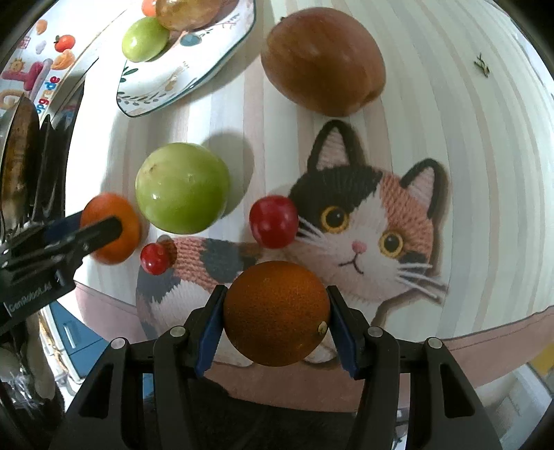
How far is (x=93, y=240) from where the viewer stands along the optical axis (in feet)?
0.350

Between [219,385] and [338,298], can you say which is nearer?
[338,298]

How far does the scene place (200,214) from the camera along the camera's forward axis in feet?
0.351

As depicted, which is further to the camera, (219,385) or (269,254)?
(219,385)

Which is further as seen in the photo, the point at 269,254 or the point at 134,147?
the point at 134,147

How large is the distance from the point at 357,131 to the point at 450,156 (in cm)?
6.8

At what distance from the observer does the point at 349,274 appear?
4.92 inches

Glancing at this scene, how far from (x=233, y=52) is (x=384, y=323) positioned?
21.1 cm

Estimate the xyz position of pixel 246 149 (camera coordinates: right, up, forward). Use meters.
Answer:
(-0.020, 0.058, 0.136)

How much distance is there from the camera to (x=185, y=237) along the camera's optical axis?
0.510 feet

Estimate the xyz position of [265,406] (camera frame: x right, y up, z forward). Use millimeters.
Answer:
(-10, -163, 155)

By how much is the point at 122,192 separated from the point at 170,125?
8.7 centimetres

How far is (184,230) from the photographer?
4.32 inches

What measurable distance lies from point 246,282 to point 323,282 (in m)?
0.058

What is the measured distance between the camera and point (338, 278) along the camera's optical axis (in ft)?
0.417

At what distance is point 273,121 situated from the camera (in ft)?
0.424

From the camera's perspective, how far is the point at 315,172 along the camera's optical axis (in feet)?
0.413
